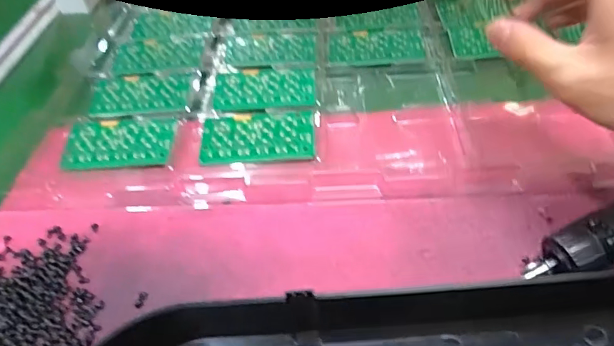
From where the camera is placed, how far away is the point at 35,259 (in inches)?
12.68

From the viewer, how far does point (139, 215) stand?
0.346 metres

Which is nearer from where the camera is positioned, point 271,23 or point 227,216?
point 227,216

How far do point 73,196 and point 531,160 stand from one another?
349 millimetres

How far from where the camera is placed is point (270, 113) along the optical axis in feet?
1.304

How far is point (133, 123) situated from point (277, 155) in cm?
13.2

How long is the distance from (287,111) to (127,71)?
19.0 centimetres

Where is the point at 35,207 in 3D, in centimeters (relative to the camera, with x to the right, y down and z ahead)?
(-20.6, 2.6, 35.5)

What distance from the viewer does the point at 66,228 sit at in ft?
1.119

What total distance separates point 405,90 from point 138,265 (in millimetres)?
275

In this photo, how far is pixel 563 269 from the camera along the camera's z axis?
28.0 centimetres

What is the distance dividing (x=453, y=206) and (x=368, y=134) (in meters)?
0.094

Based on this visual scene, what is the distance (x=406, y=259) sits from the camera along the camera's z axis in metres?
0.307

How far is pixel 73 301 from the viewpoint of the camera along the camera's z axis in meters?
0.301

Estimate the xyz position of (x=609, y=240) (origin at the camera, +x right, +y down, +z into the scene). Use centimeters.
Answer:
(17.7, 3.9, 27.3)

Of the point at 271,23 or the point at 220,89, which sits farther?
the point at 271,23

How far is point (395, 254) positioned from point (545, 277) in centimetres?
9.1

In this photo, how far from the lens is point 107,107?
1.415 feet

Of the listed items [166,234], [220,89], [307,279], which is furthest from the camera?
[220,89]

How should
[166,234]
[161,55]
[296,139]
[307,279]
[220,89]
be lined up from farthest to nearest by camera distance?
[161,55] > [220,89] > [296,139] > [166,234] > [307,279]

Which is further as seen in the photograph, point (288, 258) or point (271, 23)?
point (271, 23)

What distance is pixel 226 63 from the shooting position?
463 millimetres

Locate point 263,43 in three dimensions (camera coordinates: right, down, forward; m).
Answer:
(-0.045, -0.135, 0.489)
